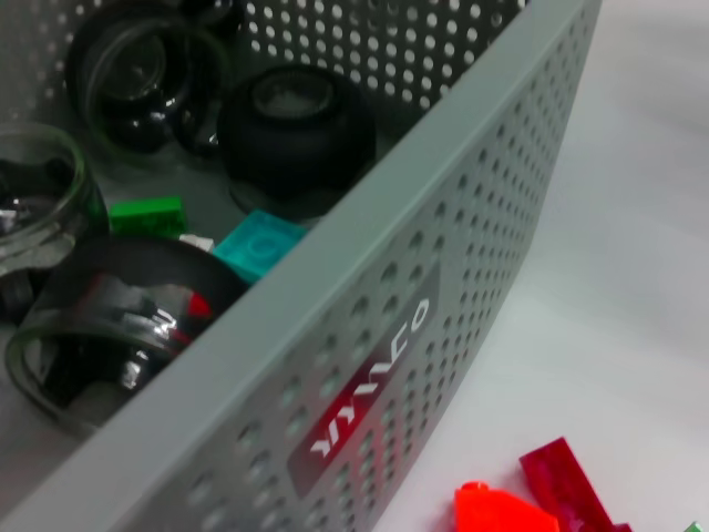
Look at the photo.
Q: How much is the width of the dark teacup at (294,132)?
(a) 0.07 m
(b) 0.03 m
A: (a)
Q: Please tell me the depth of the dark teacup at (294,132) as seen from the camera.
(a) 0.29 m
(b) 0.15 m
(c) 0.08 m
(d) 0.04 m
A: (a)
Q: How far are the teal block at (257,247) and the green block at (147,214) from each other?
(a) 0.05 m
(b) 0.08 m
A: (a)
